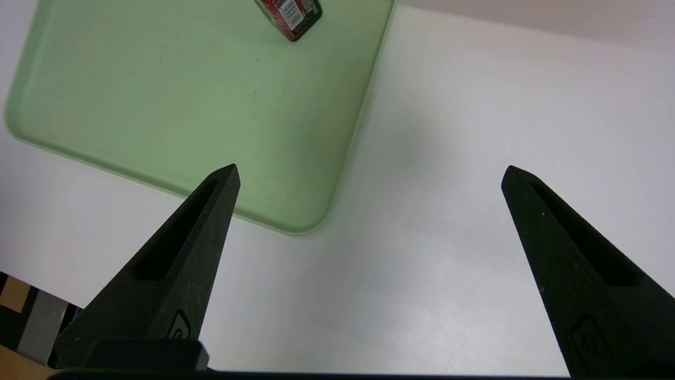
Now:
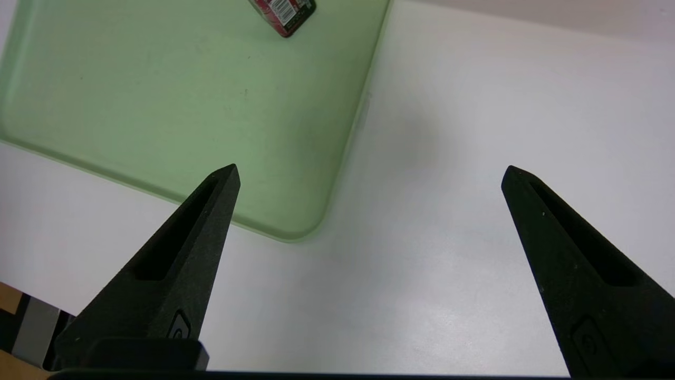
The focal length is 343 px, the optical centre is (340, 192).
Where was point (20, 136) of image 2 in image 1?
[35, 135]
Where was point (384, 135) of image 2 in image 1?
[386, 133]
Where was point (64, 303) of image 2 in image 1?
[72, 296]
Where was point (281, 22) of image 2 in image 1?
[290, 27]
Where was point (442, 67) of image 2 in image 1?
[441, 70]
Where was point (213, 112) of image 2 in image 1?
[223, 112]
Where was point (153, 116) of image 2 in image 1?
[165, 116]
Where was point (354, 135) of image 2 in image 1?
[357, 134]
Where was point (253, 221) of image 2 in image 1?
[260, 215]
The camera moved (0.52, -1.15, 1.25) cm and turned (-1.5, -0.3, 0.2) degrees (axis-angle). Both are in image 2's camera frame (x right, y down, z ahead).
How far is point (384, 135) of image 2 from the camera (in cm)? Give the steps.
Same point in image 1: (386, 133)
Lens distortion: small
With the camera's turn undone = (386, 133) rotated by (1.5, 0.3, -0.2) degrees = (388, 124)
Disparity in y = 124 - 135 = -11 px
Pixels from centre = 124 - 192 = -68 px
Depth = (focal length * move down - pixels from centre * move ahead) / disparity = (343 * (-1.15) - (-68) * 1.25) / (-11) = (-394.45 - (-85)) / (-11) = -309.45 / (-11) = 28.1 cm
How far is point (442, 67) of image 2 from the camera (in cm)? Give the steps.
Same point in image 1: (441, 70)
Lens distortion: small
With the camera's turn undone = (441, 70) rotated by (1.5, 0.3, -0.2) degrees = (444, 59)
Disparity in y = 59 - 67 = -8 px, too small to triangulate
Estimated depth ≈ 28.0 cm
